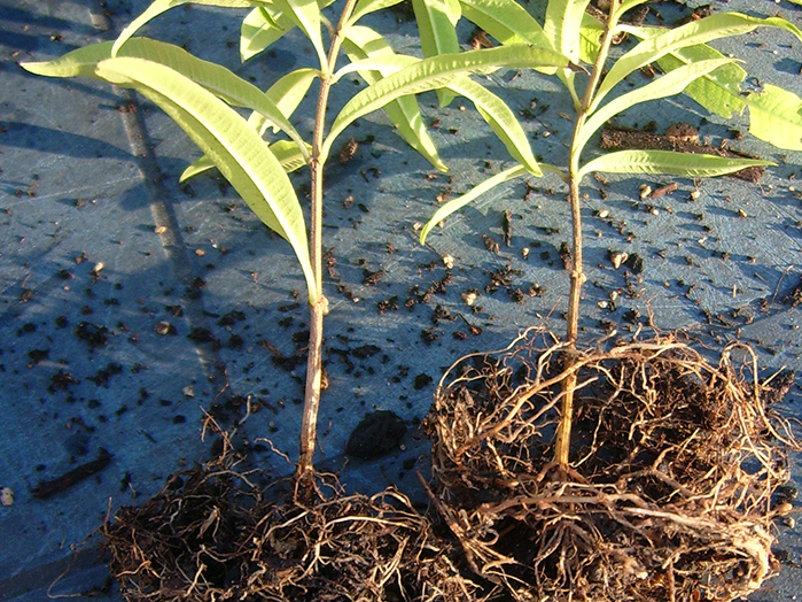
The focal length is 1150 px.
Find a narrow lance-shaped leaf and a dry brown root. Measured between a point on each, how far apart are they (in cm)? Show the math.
Narrow lance-shaped leaf: pixel (173, 62), depth ≈ 26.3 cm
Dry brown root: pixel (292, 601), depth ≈ 27.6 cm
Offset across the image ≈ 13.0 cm
Depth offset = 27.6 − 26.3 = 1.3 cm
Total distance = √(offset across the image² + depth offset²) = √(13.0² + 1.3²) = 13.1 cm
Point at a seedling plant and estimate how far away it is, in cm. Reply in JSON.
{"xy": [220, 524], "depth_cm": 28.8}
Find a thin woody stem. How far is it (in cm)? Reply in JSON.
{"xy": [576, 213], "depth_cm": 28.5}
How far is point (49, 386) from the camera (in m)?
0.32
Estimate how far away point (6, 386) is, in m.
0.32
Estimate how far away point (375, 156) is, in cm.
33.3
